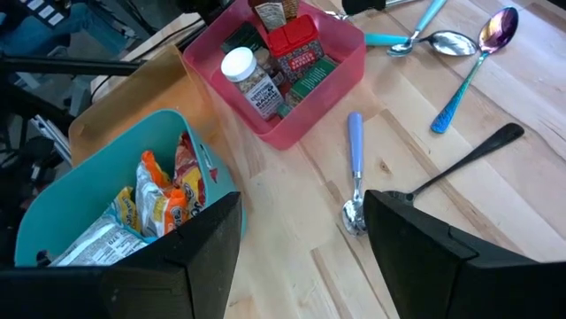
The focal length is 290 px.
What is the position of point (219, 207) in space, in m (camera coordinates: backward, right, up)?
(-0.091, -0.019, -0.016)

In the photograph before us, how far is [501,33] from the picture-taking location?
340mm

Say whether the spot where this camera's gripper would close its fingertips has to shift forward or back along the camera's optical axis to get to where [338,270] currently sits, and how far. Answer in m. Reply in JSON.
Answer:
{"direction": "forward", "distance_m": 0.212}

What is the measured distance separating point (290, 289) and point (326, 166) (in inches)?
6.12

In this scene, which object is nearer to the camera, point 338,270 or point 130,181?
point 338,270

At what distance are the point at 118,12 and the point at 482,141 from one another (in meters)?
1.79

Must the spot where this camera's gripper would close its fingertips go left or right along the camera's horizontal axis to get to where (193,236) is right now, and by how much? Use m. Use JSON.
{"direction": "left", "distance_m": 0.032}

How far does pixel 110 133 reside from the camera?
558mm

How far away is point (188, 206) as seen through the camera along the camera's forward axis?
333 mm

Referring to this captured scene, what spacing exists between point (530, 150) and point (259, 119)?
32.7 centimetres

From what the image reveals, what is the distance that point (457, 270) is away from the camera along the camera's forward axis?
0.205ft

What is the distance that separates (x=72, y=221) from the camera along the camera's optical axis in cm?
41.4

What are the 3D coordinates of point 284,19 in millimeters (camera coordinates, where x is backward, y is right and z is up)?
(-391, 5, 189)

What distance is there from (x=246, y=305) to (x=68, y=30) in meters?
1.73

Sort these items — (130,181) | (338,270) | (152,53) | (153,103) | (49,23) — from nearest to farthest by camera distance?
(338,270), (130,181), (153,103), (152,53), (49,23)

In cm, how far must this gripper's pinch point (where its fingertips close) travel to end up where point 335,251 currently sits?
24.4

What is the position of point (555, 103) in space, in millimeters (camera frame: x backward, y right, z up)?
(-303, 292, 58)

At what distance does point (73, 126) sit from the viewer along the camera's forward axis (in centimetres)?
50.6

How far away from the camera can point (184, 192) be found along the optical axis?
1.091ft

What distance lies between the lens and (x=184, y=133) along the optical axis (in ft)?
1.24

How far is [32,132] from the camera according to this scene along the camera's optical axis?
66.3 centimetres

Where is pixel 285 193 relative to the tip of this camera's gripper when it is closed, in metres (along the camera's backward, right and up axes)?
(-0.274, -0.005, -0.029)

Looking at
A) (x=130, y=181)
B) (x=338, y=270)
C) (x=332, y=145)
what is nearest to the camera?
(x=338, y=270)

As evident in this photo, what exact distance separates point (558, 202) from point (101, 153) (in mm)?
516

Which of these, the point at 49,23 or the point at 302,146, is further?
the point at 49,23

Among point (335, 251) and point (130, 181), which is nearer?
point (335, 251)

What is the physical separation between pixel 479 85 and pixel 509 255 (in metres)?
0.35
